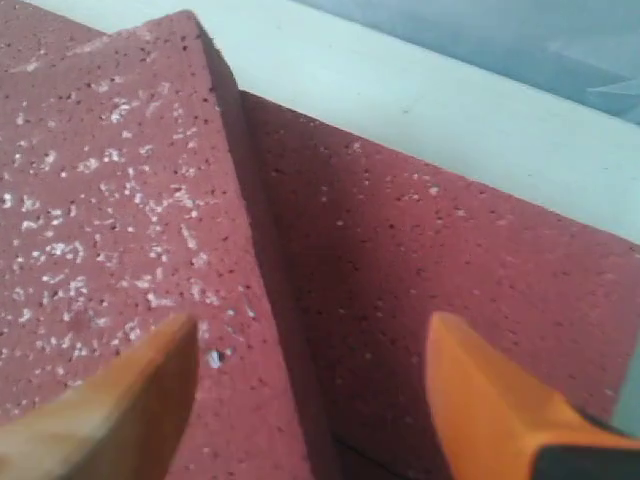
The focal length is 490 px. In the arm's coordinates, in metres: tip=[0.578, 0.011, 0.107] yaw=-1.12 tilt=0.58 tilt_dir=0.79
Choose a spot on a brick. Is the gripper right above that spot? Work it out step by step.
Brick: pixel (394, 239)
Going straight down, the gripper lands at: (356, 335)
Offset right in the image ~ 0.016 m
Offset up in the image ~ 0.040 m
Image right, in the arm's axes = (cos(yaw), sin(yaw)) = (cos(-1.12), sin(-1.12)) = (0.436, -0.900)
Image up, in the arm's axes = (-sin(yaw), cos(yaw)) = (0.900, 0.436)
Move = offset right * image right + offset up * image up = 0.016 * (0.436, -0.900) + 0.040 * (0.900, 0.436) = (0.043, 0.003) m
Goal = tip + move = (0.578, 0.011) + (0.043, 0.003) = (0.621, 0.014) m
Length of the move = sqrt(0.043**2 + 0.003**2) = 0.043 m
Lined up (within 0.02 m)? 0.043 >= 0.02, so no
